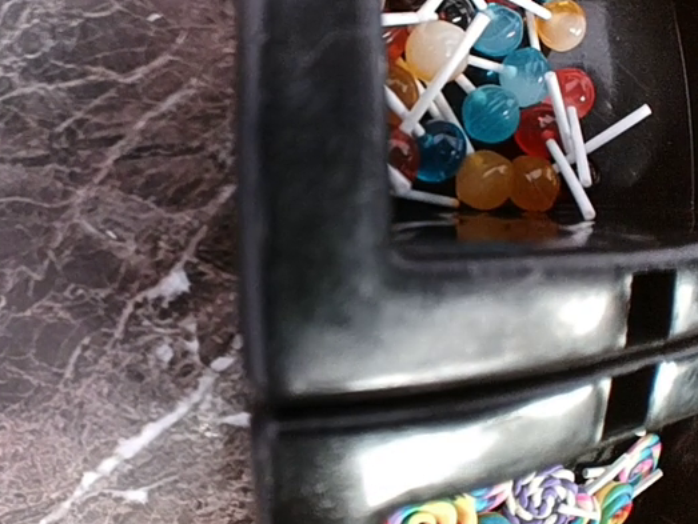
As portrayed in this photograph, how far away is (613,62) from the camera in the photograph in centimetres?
12.4

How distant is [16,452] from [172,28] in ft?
0.426

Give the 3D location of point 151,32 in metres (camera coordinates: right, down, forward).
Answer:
(-0.047, -0.056, 0.094)

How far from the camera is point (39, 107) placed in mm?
89

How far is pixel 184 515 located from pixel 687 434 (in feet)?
0.608

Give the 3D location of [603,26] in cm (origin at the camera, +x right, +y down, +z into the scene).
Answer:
(8.5, -7.6, 12.1)

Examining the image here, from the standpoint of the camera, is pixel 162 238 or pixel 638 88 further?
pixel 638 88

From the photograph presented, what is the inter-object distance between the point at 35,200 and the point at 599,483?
19.1 cm

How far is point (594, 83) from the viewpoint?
4.83 inches

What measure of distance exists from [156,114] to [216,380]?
0.072 meters

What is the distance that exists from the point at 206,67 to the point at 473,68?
2.67 inches

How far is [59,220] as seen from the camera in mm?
97

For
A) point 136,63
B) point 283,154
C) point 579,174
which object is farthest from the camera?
point 579,174

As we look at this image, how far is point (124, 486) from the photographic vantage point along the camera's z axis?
0.386 feet

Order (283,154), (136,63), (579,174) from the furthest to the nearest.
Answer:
1. (579,174)
2. (136,63)
3. (283,154)

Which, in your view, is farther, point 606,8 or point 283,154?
point 606,8

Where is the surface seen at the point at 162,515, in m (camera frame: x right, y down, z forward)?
(-0.058, 0.082, 0.124)

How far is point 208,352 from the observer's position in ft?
0.382

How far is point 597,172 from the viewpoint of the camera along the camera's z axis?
12.8 centimetres

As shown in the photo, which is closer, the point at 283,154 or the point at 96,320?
the point at 283,154

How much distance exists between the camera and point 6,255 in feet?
0.309

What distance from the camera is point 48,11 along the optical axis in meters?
0.084

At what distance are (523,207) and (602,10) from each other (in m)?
0.079
